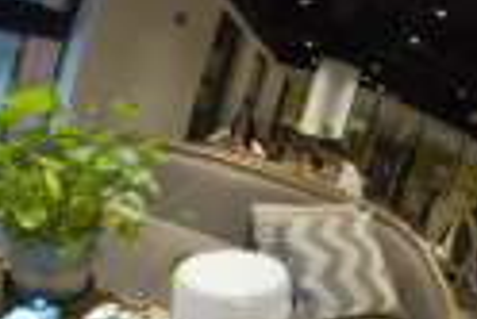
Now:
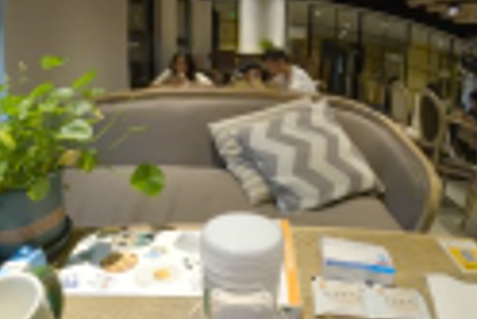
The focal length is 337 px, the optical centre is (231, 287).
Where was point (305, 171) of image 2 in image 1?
[332, 281]
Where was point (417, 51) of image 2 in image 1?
[466, 169]
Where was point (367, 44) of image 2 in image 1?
[420, 151]
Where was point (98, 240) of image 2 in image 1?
[115, 313]
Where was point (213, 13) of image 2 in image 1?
[285, 82]
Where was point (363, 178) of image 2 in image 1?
[385, 301]
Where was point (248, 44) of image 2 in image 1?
[309, 124]
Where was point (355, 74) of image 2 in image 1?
[401, 179]
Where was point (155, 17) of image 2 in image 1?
[231, 70]
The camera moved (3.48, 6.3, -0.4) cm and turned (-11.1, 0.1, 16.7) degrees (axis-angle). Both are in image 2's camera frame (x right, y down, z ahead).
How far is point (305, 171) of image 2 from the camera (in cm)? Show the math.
Same point in image 1: (332, 281)
Lens distortion: too large to triangulate
Estimated depth ≈ 103.4 cm
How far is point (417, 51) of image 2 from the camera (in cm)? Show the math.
Same point in image 1: (466, 169)
Lens distortion: too large to triangulate
Estimated depth ≈ 422.2 cm
